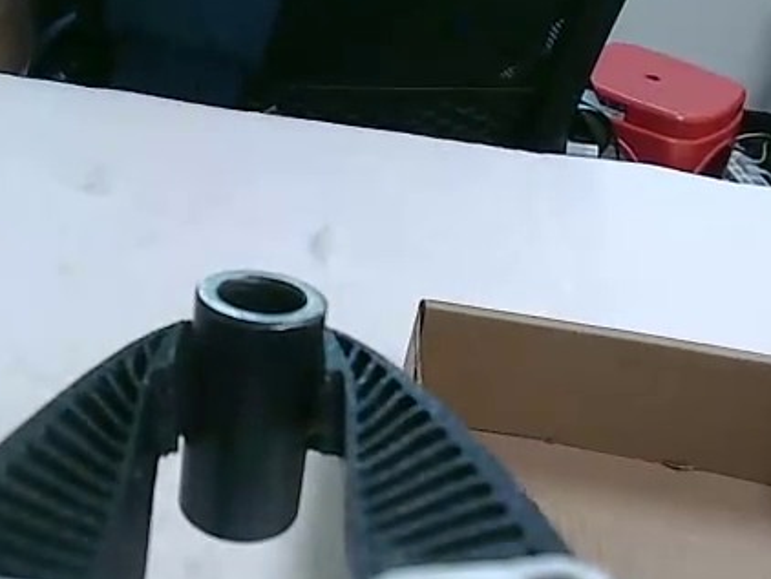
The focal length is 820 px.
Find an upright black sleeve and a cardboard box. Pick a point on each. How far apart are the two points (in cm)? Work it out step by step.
Upright black sleeve: pixel (253, 413), depth ≈ 11.9 cm
Cardboard box: pixel (629, 388), depth ≈ 27.0 cm
Offset in the image plane ≈ 12.1 cm
Depth offset = 27.0 - 11.9 = 15.1 cm
Straight-line distance = sqrt(offset in the image plane^2 + depth offset^2) = sqrt(12.1^2 + 15.1^2) = 19.3 cm
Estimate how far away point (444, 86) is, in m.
0.797
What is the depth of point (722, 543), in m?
0.272
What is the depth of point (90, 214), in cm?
38.5
